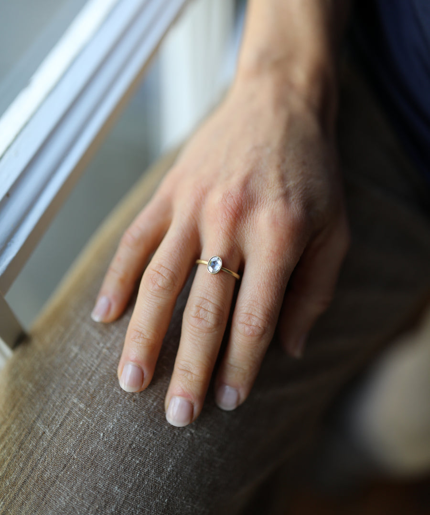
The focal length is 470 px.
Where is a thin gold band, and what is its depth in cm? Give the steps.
Position in the image: (222, 268)
Opposite edges: (196, 260), (240, 276)
Apparent size = √((240 − 196)² + (276 − 260)²) = 47 px
Real size ≈ 1.9 cm
Depth = focal length × real size / apparent size = 470 × 1.9 / 47 = 19.0 cm
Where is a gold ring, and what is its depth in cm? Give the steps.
Position in the image: (216, 266)
Opposite edges: (198, 259), (240, 276)
Apparent size = √((240 − 198)² + (276 − 259)²) = 45 px
Real size ≈ 1.8 cm
Depth = focal length × real size / apparent size = 470 × 1.8 / 45 = 18.8 cm
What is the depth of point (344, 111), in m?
0.277
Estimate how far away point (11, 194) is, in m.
0.188
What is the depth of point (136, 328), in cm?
18.5
